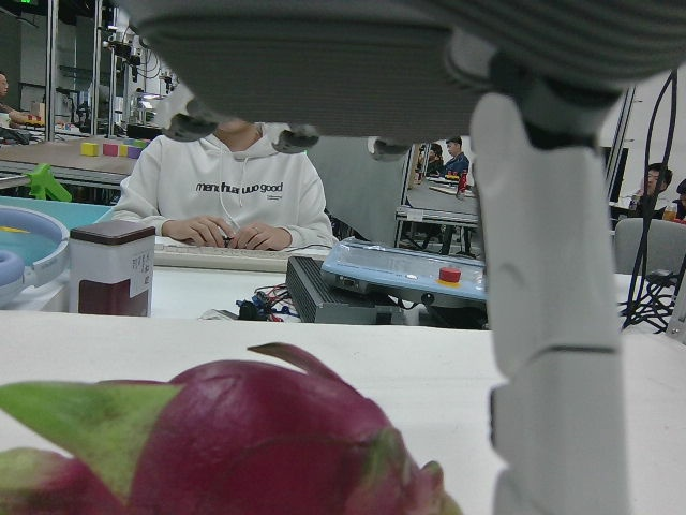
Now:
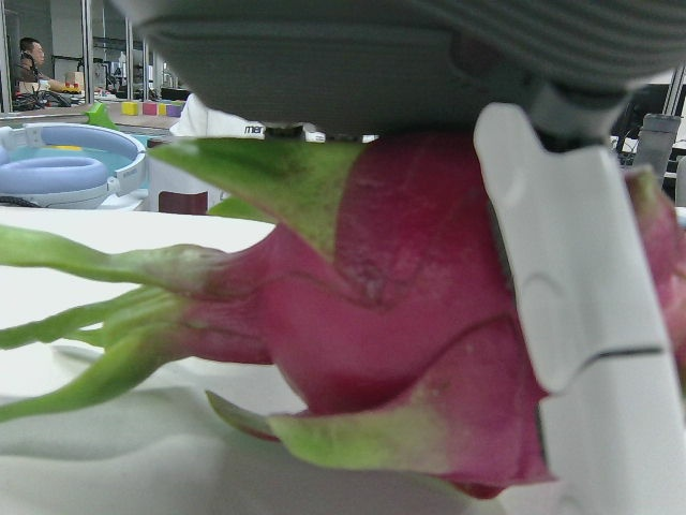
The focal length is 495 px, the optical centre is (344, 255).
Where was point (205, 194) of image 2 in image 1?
[127, 283]
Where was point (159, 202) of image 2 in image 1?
[79, 291]
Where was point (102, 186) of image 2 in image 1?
[17, 280]
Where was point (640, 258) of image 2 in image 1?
out of view
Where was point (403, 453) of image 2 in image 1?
out of view
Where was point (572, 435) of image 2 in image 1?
out of view
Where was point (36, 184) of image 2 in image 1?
out of view
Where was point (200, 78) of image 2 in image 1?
on the gripper
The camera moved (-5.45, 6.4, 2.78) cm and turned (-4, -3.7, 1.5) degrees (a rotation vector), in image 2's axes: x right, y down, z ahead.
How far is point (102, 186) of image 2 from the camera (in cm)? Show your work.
In image 1: (17, 280)
Lens distortion: small
Corrected for the turn = (17, 280) rotated by (4, 3.7, -1.5) degrees = (62, 253)
Parallax in y = 253 − 186 = 67 px
Pixels from centre = 253 − 255 = -2 px
Depth = (focal length × move down − pixels from centre × move ahead) / parallax = (495 × 6.4 − (-2) × 2.78) / 67 = (3168 − (-5.56)) / 67 = 3173.56 / 67 = 47.4 cm
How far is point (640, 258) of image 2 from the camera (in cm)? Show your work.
In image 1: out of view, so can't triangulate
Depth ≈ 6.9 cm
